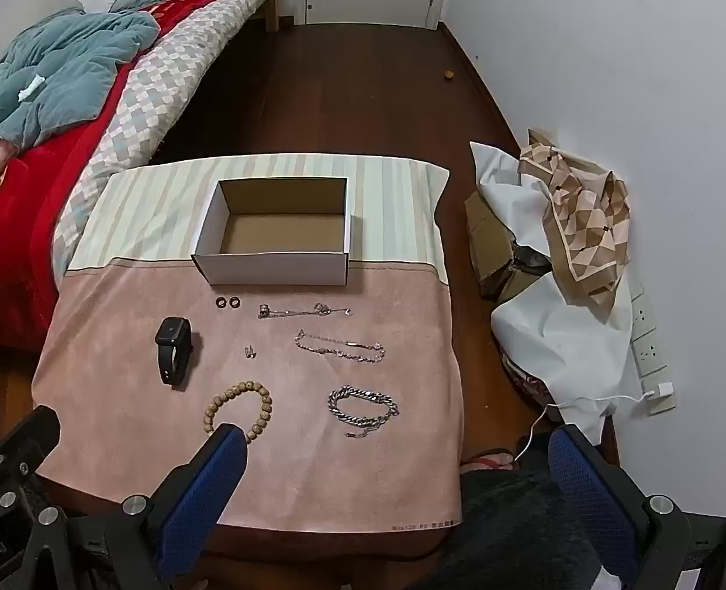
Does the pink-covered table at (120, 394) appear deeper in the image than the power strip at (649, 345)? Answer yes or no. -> no
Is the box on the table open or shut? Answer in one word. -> Open
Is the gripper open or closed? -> The gripper is open, with its two blue-padded fingers spread wide apart.
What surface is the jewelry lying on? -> The jewelry is lying on a pink cover spread over a table.
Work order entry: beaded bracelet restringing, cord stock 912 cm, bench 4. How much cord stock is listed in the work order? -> 912 cm
